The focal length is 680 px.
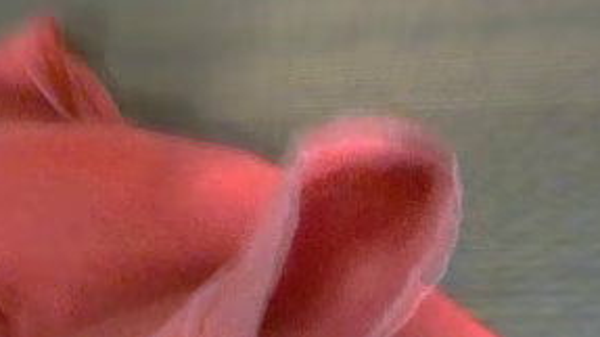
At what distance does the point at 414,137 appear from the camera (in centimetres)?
32.8

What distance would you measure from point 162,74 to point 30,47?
0.067 metres

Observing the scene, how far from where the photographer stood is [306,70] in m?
0.339

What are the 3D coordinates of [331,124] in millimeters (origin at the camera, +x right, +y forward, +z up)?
(14, 332, 21)

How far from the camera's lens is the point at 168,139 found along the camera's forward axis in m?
0.324

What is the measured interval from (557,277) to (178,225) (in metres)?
0.167

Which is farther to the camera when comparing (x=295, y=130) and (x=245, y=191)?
(x=295, y=130)

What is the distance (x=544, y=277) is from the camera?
0.311m

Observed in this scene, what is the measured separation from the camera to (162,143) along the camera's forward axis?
0.317 metres

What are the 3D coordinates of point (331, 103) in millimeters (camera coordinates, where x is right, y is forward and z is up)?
(14, 334, 32)

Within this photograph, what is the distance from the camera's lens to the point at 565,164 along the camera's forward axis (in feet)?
1.057

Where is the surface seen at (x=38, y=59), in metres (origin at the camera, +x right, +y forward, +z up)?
(-0.130, 0.323, 0.054)

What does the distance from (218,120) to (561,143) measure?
15.9 cm

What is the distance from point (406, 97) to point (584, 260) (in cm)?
10.6

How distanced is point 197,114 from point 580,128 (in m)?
0.178

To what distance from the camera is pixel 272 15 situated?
0.346m

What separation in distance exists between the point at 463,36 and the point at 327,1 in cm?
6.8

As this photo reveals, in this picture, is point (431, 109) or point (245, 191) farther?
point (431, 109)

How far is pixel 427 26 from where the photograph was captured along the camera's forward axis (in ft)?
1.118

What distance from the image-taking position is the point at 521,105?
0.330 meters
